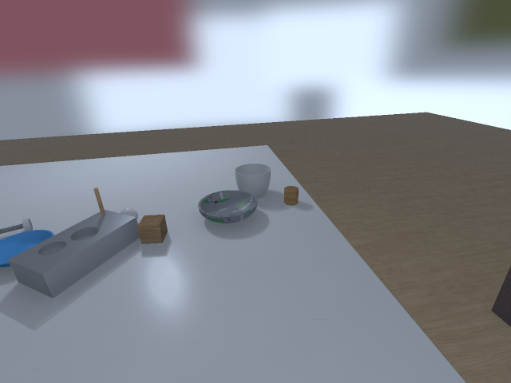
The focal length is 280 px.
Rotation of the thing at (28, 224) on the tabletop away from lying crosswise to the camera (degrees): 32°
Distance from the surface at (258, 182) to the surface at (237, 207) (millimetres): 74mm
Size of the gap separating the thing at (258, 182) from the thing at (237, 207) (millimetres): 16mm
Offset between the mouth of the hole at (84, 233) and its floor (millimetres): 10mm
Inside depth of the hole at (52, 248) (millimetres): 7mm
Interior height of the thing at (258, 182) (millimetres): 57mm
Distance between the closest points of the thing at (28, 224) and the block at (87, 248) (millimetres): 133mm
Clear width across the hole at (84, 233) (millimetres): 41mm
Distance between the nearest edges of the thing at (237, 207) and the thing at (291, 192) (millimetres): 69mm
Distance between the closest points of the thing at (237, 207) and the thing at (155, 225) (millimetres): 65mm
